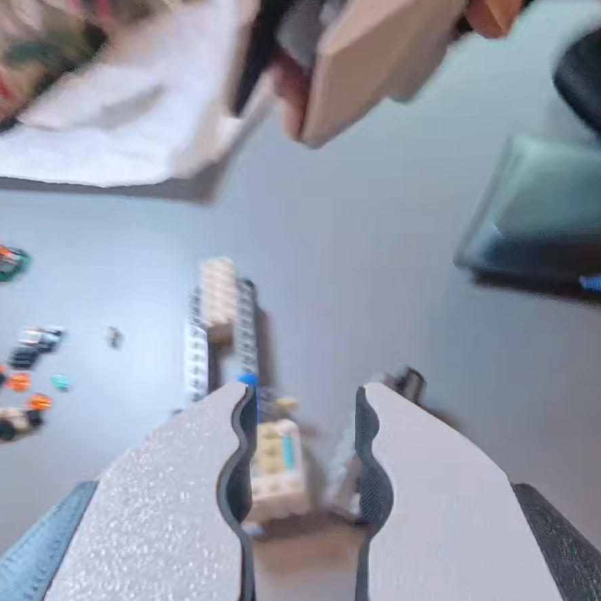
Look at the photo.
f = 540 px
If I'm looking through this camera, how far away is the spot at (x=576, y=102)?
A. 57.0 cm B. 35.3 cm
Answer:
B. 35.3 cm
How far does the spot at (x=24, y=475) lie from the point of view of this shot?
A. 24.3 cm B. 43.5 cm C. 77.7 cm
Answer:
A. 24.3 cm
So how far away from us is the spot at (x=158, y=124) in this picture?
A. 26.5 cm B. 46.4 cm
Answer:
B. 46.4 cm
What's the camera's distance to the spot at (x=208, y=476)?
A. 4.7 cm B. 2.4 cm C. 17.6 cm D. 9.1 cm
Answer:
D. 9.1 cm
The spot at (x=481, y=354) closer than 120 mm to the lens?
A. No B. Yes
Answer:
A. No
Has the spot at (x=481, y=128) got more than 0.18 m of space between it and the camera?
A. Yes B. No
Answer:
A. Yes
